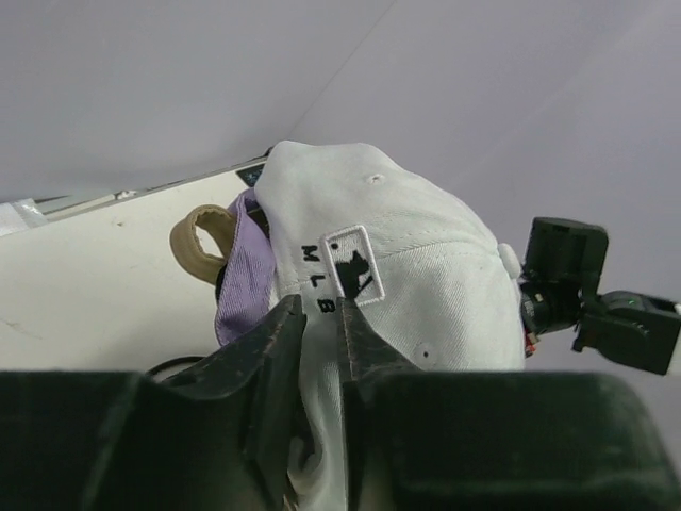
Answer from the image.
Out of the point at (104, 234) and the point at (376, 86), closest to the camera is the point at (104, 234).
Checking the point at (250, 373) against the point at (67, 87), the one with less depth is the point at (250, 373).
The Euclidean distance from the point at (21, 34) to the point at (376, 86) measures 47.2 centimetres.
